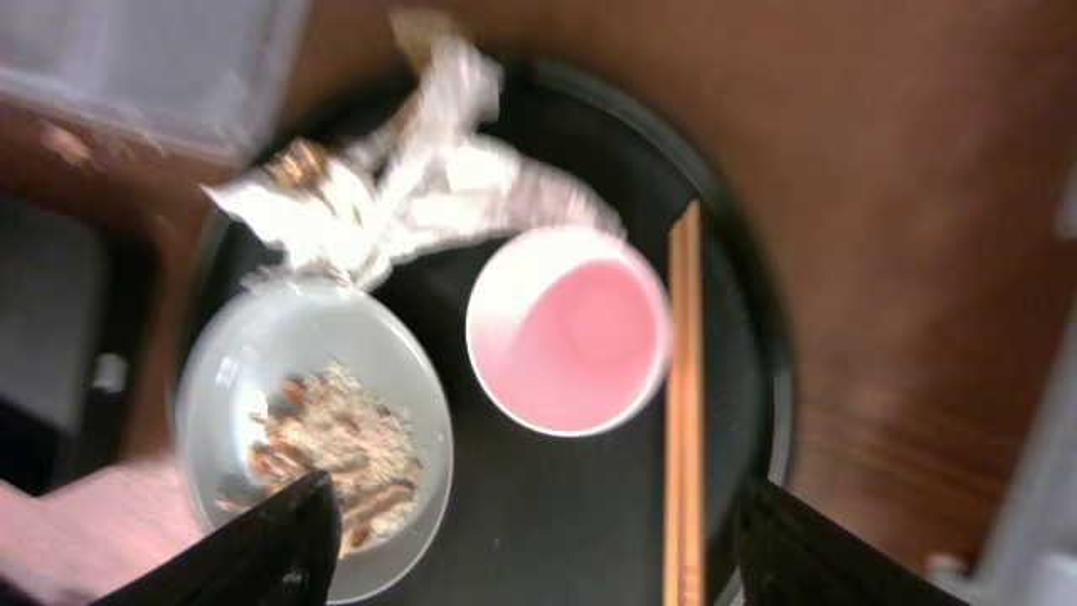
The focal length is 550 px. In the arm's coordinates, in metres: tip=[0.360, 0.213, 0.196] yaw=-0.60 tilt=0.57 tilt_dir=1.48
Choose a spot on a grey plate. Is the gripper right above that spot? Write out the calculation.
Grey plate: pixel (290, 327)
Spot straight below the gripper: (626, 412)
Error right in the image ≈ -0.215 m
Error up in the image ≈ 0.032 m
Image right, in the arm's axes = (cos(yaw), sin(yaw)) = (cos(-0.60), sin(-0.60)) = (0.825, -0.565)
Image up, in the arm's axes = (-sin(yaw), cos(yaw)) = (0.565, 0.825)
Move = error right × image right + error up × image up = -0.215 × (0.825, -0.565) + 0.032 × (0.565, 0.825) = (-0.159, 0.148) m
Goal = tip + move = (0.360, 0.213) + (-0.159, 0.148) = (0.201, 0.361) m
Distance to move = √((-0.159)² + 0.148²) = 0.217 m
Lined up (within 0.02 m)? 0.217 ≥ 0.02, so no
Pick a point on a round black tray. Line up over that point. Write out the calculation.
Round black tray: pixel (547, 539)
Spot straight below the gripper: (626, 412)
Error right in the image ≈ -0.052 m
Error up in the image ≈ -0.079 m
Image right, in the arm's axes = (cos(yaw), sin(yaw)) = (cos(-0.60), sin(-0.60)) = (0.825, -0.565)
Image up, in the arm's axes = (-sin(yaw), cos(yaw)) = (0.565, 0.825)
Move = error right × image right + error up × image up = -0.052 × (0.825, -0.565) + (-0.079) × (0.565, 0.825) = (-0.088, -0.036) m
Goal = tip + move = (0.360, 0.213) + (-0.088, -0.036) = (0.272, 0.177) m
Distance to move = √((-0.088)² + (-0.036)²) = 0.095 m
Already lined up (within 0.02 m)? 0.095 ≥ 0.02, so no
